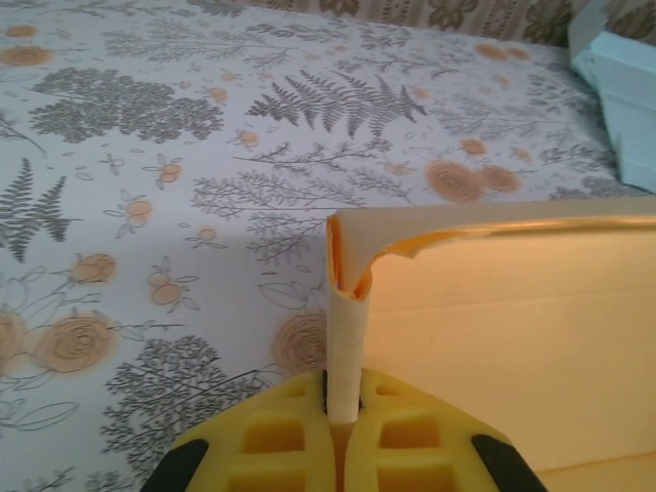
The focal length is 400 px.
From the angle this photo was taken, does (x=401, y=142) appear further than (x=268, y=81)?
No

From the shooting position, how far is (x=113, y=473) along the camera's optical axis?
147mm

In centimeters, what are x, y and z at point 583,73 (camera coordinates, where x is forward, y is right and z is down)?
(44.2, 28.2, -19.4)

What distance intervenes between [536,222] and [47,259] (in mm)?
215

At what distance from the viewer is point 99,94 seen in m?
0.284

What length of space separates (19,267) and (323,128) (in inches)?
8.32

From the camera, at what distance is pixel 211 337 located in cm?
18.7

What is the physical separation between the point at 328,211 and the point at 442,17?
395 mm

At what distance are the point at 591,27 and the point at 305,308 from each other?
46.8 cm

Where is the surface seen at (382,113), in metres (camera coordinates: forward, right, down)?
(0.338, 0.043, -0.113)

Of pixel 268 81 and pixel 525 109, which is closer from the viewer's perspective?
pixel 268 81

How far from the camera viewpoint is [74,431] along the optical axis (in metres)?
0.153

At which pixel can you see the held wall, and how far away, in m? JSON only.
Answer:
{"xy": [346, 339], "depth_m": 0.068}

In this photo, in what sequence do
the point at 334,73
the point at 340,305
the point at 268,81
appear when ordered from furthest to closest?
the point at 334,73
the point at 268,81
the point at 340,305

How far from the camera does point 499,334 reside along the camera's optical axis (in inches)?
4.87

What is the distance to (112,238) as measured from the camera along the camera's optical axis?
21.1 cm

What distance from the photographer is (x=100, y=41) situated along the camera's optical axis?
0.328 meters

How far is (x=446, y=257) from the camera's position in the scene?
107 mm
